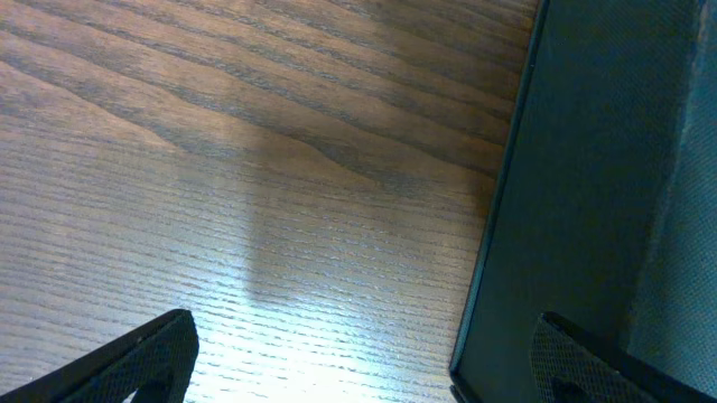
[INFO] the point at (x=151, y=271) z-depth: 15.2 cm.
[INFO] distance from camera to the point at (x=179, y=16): 14.9 cm.
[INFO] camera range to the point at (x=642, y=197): 8.6 cm.
